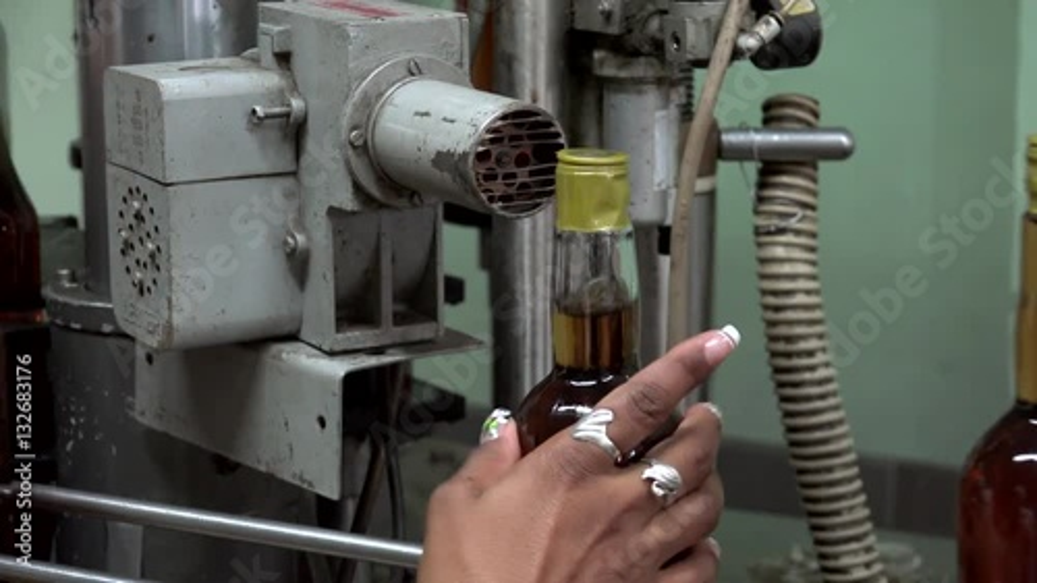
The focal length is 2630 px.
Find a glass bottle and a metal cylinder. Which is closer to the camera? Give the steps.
Glass bottle: at (587, 295), depth ≈ 125.3 cm
Metal cylinder: at (148, 476), depth ≈ 156.7 cm
Depths: 125.3 < 156.7
Closer to the camera: glass bottle
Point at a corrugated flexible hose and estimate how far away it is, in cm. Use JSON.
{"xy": [809, 357], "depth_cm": 170.6}
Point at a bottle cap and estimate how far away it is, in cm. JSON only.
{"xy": [592, 189], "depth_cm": 121.3}
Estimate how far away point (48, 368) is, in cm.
159.2
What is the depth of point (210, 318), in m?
1.447
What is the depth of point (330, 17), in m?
1.415
